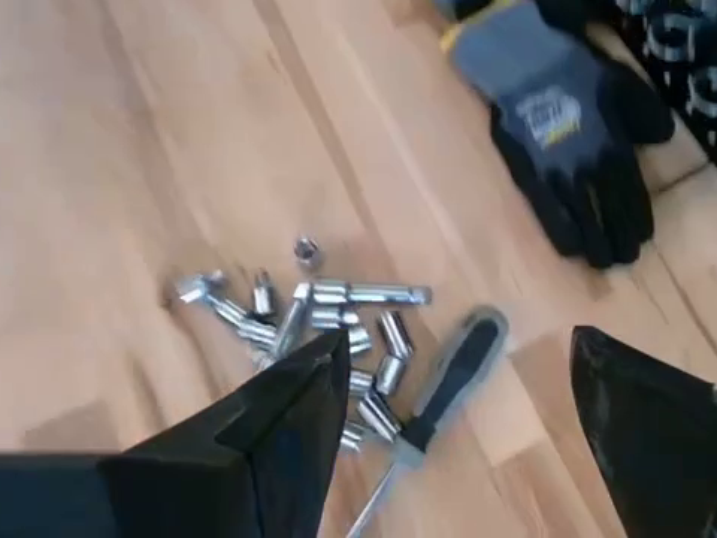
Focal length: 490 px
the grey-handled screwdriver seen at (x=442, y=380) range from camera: 0.27 meters
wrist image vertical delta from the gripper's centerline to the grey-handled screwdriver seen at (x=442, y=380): down: 0.10 meters
